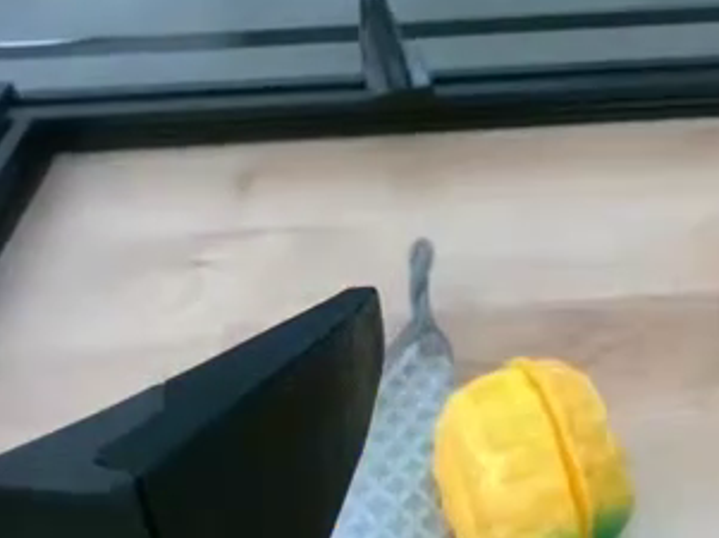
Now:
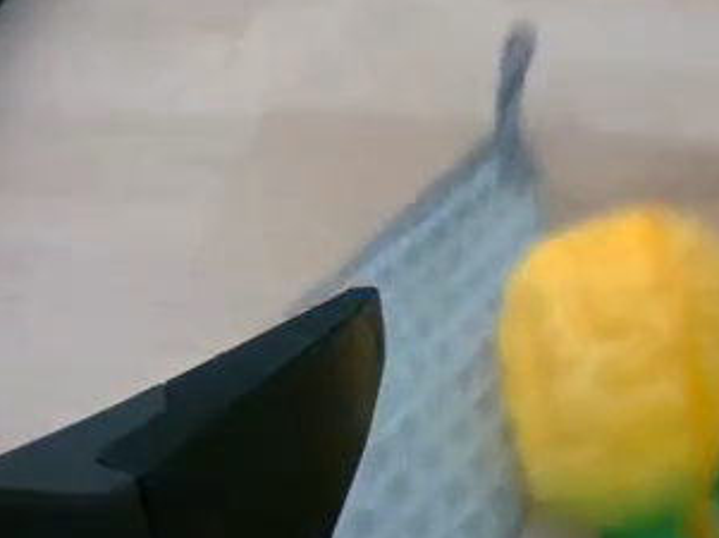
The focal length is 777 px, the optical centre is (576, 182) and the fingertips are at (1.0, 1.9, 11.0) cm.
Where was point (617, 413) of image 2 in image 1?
[518, 500]
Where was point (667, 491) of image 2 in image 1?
out of view
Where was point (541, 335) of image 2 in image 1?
[459, 457]
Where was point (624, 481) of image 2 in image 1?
out of view
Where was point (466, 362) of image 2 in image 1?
[412, 491]
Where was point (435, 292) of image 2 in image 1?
[383, 448]
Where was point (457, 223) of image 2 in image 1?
[392, 395]
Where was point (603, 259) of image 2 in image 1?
[494, 398]
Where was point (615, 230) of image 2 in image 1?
[501, 376]
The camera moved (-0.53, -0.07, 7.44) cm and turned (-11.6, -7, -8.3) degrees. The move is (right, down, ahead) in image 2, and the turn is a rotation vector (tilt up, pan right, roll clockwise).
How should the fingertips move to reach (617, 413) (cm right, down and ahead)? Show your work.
In image 1: (518, 500)
Lens distortion: small
With the camera's turn undone = (518, 500) rotated by (11.6, 7, 8.3) degrees = (582, 323)
Disparity in y = 323 - 413 = -90 px
Pixels from centre = 323 - 182 = 141 px
Depth = (focal length * move down - pixels from centre * move ahead) / disparity = (777 * (-0.07) - 141 * 7.44) / (-90) = (-54.39 - 1049.04) / (-90) = -1103.43 / (-90) = 12.3 cm
Right of the camera = (x - centre x) * depth / focal length = (617 - 576) * 12.3 / 777 = 0.6 cm
Down from the camera = (y - centre y) * depth / focal length = (413 - 182) * 12.3 / 777 = 3.7 cm
From the fingertips = (right, down, depth) - fingertips = (0.6, 3.7, 12.3) - (1.0, 1.9, 11.0) = (-0.4, 1.8, 1.3) cm
Between the fingers? no
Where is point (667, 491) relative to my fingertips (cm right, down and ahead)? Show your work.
In image 1: out of view, so can't triangulate
Depth by eye ~ 12.3 cm
Right of the camera = (x - centre x) * depth / focal length = (667 - 576) * 12.3 / 777 = 1.4 cm
Down from the camera = (y - centre y) * depth / focal length = (491 - 182) * 12.3 / 777 = 4.9 cm
From the fingertips = (right, down, depth) - fingertips = (1.4, 4.9, 12.3) - (1.0, 1.9, 11.0) = (0.4, 3.0, 1.3) cm
Between the fingers? no
